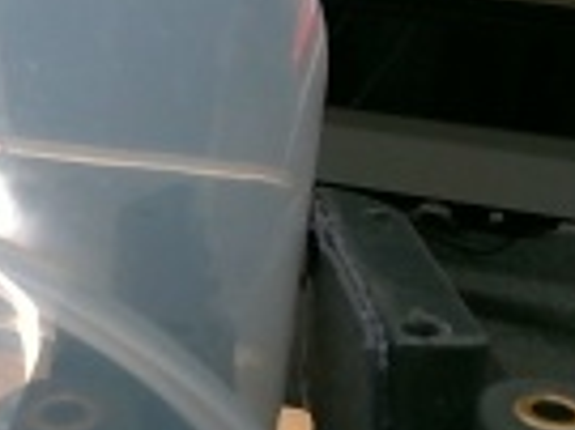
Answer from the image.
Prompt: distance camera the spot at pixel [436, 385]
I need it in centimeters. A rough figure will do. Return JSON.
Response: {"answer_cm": 8}

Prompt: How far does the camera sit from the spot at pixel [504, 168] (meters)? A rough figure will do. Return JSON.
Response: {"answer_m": 1.70}

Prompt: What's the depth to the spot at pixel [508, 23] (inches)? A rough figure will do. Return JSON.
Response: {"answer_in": 43}

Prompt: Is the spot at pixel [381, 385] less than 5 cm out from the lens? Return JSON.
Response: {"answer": false}

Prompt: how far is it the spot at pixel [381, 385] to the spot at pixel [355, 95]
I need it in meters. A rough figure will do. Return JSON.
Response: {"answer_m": 1.90}

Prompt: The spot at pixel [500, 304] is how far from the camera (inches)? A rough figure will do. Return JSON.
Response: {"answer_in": 74}

